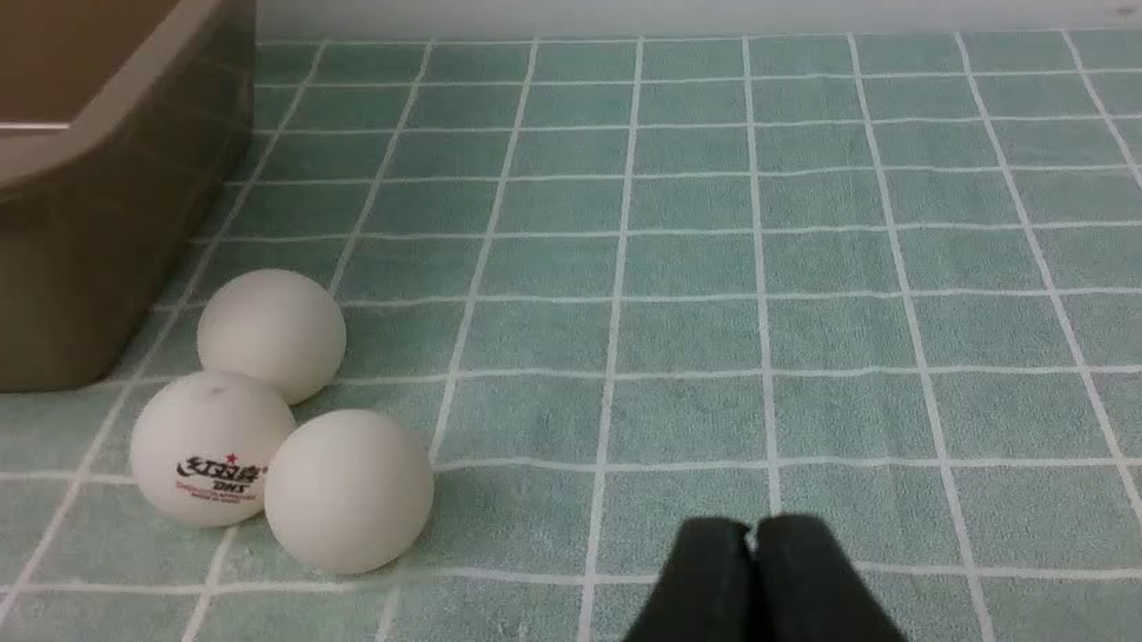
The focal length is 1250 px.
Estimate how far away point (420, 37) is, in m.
0.58
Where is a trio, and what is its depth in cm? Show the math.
Location: (211, 450)
Edges: (198, 372), (428, 515)
Size in pixels = sqrt((428 - 198)^2 + (515 - 372)^2) = 271 px
Physical size ≈ 7.2 cm
Distance from the camera = focal length * physical size / size in pixels = 1250 * 7.2 / 271 = 33.2 cm
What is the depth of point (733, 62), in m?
0.54
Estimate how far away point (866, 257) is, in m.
0.42
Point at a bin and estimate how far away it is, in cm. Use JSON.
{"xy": [10, 292], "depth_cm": 34.2}
